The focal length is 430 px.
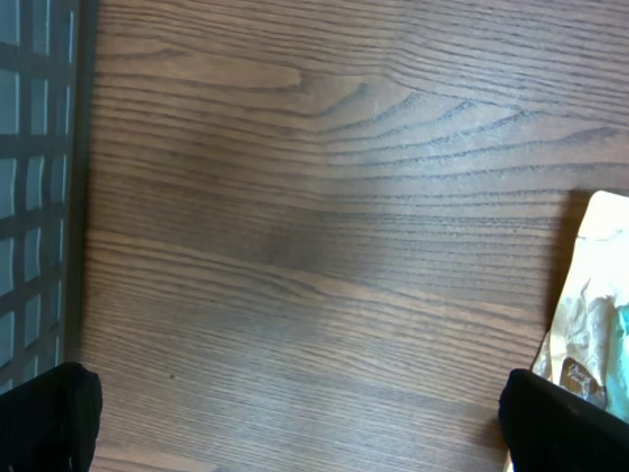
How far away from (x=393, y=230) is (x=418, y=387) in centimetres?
11.2

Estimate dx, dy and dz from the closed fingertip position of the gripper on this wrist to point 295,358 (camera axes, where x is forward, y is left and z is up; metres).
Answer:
(0.200, 0.008, -0.051)

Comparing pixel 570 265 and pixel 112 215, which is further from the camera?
pixel 112 215

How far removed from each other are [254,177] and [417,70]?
11.7 centimetres

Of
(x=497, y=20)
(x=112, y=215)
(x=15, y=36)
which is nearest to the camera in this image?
(x=15, y=36)

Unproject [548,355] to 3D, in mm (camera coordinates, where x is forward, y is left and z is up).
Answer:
(278, -150, -77)

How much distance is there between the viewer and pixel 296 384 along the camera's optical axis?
0.298m

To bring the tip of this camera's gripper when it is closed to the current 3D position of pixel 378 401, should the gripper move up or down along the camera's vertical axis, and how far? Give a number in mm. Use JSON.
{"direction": "down", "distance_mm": 82}

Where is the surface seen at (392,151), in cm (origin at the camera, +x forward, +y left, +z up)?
(26.4, -4.8, 5.2)

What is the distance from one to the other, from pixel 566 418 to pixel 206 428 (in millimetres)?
287

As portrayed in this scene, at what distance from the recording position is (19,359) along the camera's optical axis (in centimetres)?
20.7

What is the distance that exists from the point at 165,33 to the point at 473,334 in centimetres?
27.5

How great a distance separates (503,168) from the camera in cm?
26.3

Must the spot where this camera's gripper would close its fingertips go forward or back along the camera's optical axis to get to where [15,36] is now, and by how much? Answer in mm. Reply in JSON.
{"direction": "forward", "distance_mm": 76}

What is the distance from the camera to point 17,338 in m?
0.203

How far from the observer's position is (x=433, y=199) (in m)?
0.269

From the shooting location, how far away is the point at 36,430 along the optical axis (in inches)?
2.94

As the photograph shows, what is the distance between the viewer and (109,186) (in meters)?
0.276

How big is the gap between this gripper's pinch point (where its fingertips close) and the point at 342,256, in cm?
18.7

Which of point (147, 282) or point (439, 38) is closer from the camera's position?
point (439, 38)

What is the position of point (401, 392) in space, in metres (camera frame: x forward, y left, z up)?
(0.296, -0.060, -0.108)

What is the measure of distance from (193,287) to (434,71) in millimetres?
206

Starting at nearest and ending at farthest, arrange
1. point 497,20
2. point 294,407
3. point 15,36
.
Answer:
point 15,36 → point 497,20 → point 294,407

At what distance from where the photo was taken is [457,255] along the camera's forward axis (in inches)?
10.84

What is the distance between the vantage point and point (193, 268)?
0.935ft
